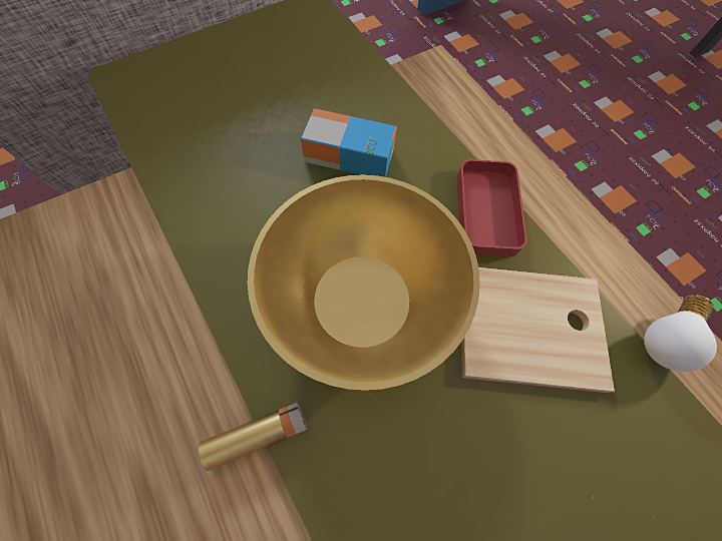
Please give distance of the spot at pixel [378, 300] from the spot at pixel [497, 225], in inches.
4.8 inches
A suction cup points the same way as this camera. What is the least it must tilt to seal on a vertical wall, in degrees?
67°
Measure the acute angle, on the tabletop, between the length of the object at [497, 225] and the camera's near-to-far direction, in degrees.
0°
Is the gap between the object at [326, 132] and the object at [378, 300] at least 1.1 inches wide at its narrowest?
Yes
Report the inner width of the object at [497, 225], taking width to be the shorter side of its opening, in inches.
1.8 inches
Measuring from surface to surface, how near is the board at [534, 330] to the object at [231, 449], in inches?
4.4 inches
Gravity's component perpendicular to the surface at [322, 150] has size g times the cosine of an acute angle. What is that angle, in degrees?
90°
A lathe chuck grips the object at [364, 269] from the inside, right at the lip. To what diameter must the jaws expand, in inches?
5.3 inches
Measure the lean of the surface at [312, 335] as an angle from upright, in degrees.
41°
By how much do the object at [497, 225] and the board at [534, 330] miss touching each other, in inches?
0.6 inches
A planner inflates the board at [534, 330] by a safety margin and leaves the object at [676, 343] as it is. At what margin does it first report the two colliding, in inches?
1.0 inches
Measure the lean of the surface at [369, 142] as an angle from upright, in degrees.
90°
